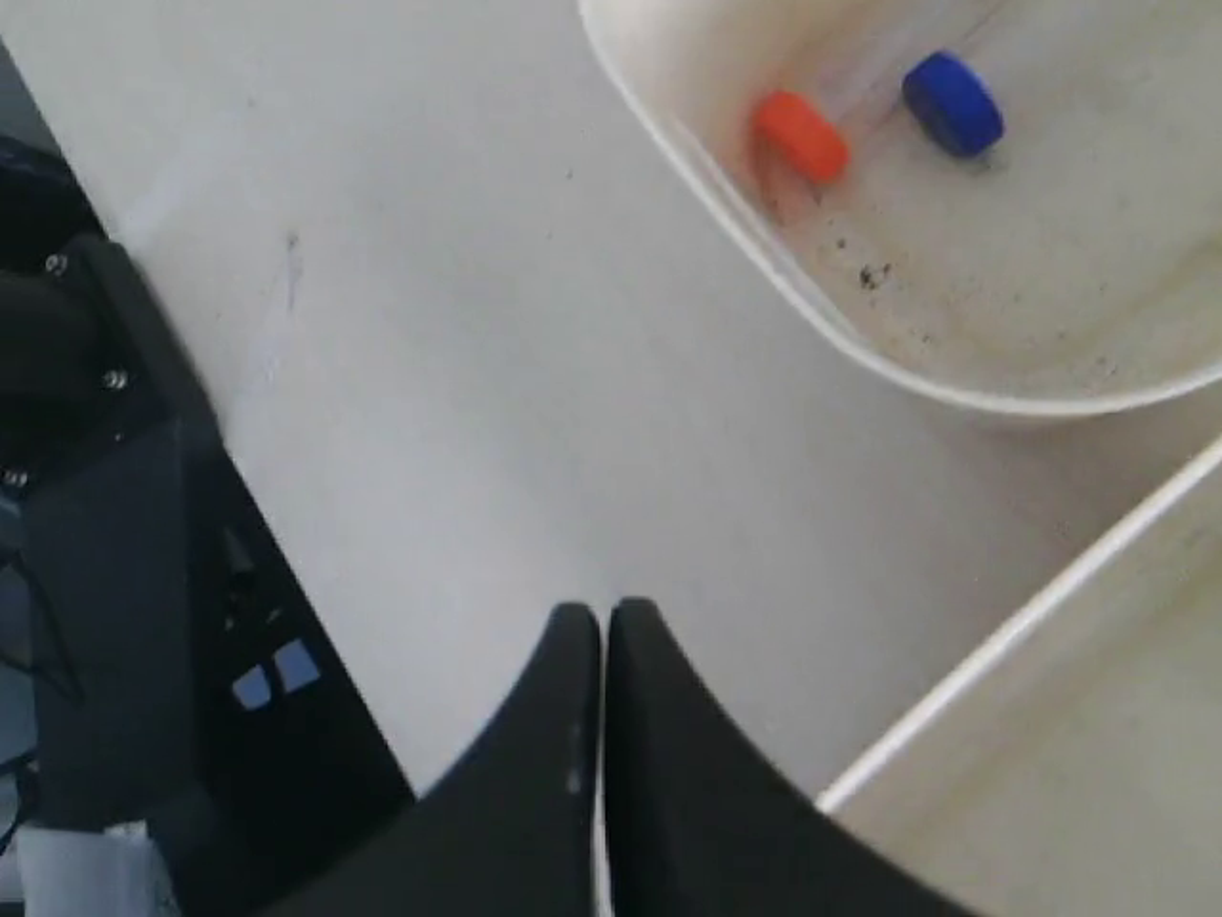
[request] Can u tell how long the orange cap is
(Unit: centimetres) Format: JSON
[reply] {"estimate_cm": 3.6}
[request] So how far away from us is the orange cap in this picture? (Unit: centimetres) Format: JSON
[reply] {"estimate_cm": 31.6}
